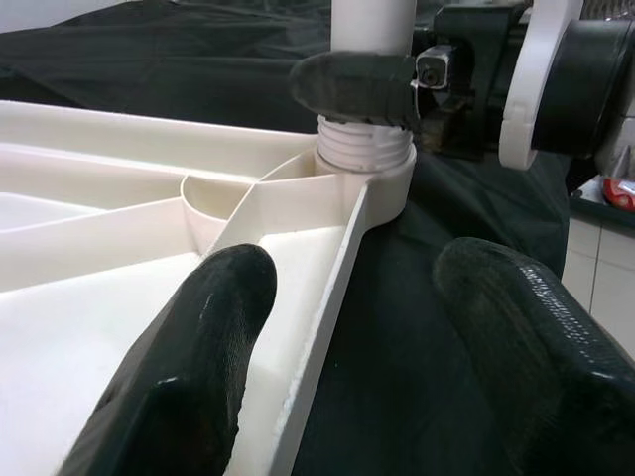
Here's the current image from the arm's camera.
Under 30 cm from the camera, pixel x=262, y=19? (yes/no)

No.

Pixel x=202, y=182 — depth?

21.7 cm.

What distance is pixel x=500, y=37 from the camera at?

12.8 cm.

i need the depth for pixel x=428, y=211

24.8 cm.

